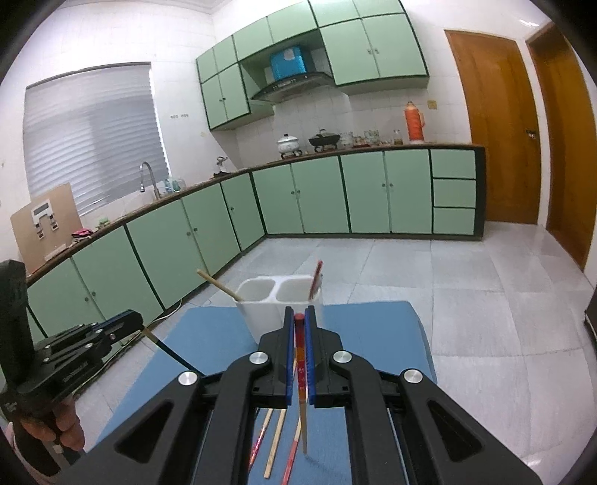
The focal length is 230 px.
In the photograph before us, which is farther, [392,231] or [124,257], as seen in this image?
[392,231]

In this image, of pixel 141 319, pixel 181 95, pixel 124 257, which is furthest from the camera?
pixel 181 95

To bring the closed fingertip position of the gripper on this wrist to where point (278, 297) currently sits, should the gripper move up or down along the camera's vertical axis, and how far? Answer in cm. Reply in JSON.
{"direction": "down", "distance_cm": 3.6}

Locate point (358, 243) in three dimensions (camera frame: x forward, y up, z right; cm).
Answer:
(188.7, 8.7, 50.3)

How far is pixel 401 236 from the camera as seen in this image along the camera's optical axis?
1785 mm

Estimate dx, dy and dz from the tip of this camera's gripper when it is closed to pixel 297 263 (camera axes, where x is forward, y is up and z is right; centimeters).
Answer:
(167.2, -3.5, -0.9)

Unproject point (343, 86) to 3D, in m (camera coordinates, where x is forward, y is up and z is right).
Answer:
(1.502, 1.383, 0.371)

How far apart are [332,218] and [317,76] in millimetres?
1283

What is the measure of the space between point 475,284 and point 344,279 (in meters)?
0.858

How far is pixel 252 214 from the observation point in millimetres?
2245

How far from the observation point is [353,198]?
1.829 metres

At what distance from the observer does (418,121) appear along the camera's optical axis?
4.360 feet

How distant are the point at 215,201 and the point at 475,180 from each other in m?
2.073

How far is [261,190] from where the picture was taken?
2211 millimetres

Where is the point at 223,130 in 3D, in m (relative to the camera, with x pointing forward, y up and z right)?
(2.392, 1.507, -0.908)

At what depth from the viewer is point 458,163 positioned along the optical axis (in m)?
1.277

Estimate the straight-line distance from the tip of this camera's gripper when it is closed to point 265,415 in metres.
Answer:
0.262

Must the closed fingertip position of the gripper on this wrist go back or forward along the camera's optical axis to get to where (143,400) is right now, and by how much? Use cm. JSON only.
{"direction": "forward", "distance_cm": 17.7}

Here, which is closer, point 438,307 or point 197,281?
point 438,307

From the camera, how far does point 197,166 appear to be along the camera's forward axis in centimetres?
216.7

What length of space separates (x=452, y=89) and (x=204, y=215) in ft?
8.246

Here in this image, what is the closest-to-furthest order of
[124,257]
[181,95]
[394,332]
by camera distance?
[394,332] < [124,257] < [181,95]

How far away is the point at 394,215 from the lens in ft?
5.661

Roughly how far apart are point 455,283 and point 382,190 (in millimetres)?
911

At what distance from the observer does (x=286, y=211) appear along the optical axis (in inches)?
86.56

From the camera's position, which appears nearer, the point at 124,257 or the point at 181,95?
the point at 124,257

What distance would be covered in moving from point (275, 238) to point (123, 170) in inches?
66.32
